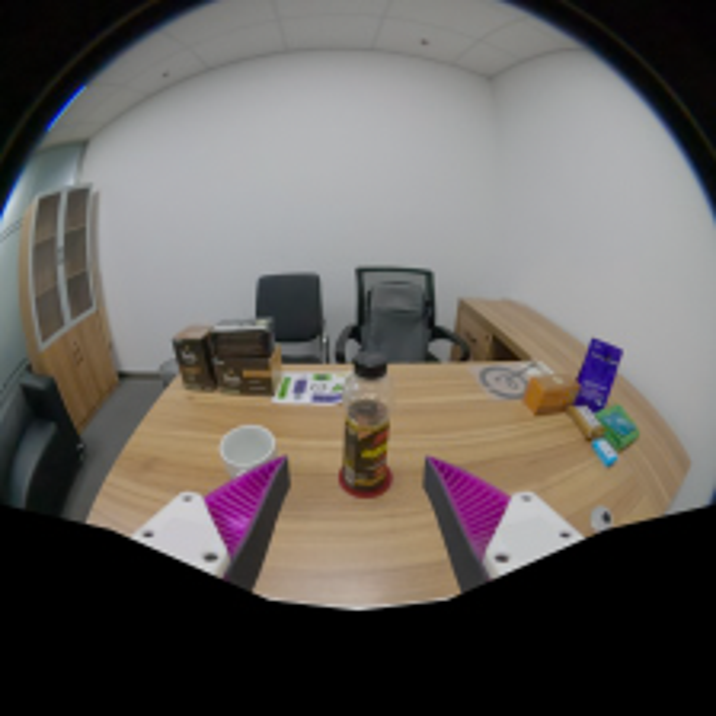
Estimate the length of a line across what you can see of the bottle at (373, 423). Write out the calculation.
Actual size ~ 5.2 cm
Edge pixels: (346, 423), (388, 423)
Size in the image = 388 - 346 = 42 px
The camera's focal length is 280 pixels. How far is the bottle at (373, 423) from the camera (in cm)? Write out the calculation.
Distance from the camera = focal length * actual size / size in the image = 280 * 5.2 / 42 = 34.7 cm
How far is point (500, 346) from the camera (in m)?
1.171
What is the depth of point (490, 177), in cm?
146.0
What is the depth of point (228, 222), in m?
1.491
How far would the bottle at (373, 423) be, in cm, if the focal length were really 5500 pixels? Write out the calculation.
Distance from the camera = focal length * actual size / size in the image = 5500 * 5.2 / 42 = 681.0 cm
